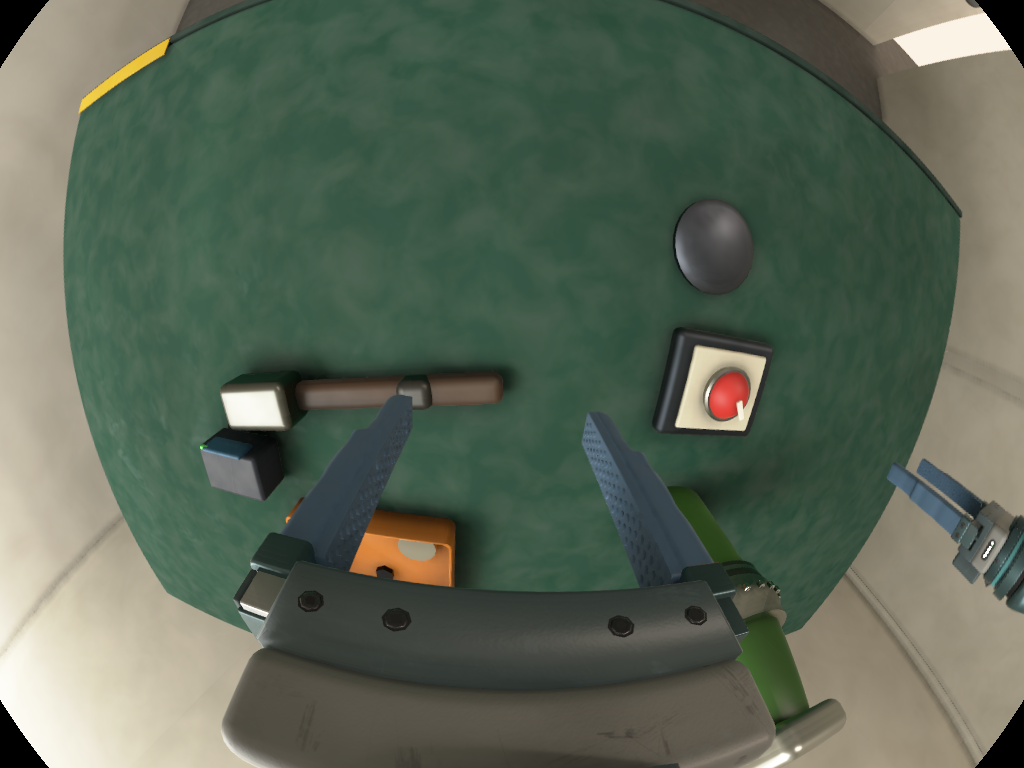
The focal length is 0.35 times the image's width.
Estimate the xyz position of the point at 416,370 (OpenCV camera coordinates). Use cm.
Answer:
(-9.1, -1.3, 33.6)

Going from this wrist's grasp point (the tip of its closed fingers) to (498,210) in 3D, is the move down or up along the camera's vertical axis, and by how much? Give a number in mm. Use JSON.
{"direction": "up", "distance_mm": 167}

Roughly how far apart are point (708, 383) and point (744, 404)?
0.146 ft

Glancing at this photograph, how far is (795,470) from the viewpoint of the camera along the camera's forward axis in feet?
1.313

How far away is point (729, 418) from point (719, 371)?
54mm

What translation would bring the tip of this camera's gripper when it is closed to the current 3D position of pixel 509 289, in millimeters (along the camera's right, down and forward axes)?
(4, -100, 146)

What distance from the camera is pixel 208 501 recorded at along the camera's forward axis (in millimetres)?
392

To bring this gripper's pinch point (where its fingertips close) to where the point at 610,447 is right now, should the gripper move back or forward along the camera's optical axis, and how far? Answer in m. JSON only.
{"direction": "back", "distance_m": 0.033}

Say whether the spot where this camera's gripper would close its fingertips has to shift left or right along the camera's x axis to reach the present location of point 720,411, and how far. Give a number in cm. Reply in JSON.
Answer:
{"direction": "right", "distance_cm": 20.8}

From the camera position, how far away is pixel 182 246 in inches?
10.81

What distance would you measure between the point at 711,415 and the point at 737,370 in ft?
0.169

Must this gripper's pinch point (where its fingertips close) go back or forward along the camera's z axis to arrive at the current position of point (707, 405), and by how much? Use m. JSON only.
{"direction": "forward", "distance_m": 0.149}

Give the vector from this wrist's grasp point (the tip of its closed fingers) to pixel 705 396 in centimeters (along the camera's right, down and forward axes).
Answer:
(19.2, -0.5, 14.8)

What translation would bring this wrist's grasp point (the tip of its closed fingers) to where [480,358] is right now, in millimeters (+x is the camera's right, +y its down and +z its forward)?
(-23, -40, 167)

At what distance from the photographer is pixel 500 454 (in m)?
0.368

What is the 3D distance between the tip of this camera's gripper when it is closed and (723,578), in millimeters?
118

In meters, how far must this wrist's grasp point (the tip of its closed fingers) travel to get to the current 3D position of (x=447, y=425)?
0.199

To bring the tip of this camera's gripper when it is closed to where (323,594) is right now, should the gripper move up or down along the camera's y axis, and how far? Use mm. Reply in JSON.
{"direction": "down", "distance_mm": 19}

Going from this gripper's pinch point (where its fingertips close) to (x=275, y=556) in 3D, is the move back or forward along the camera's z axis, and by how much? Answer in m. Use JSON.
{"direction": "back", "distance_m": 0.107}

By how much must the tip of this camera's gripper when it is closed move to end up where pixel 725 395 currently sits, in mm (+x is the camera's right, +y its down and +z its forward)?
(207, -6, 134)
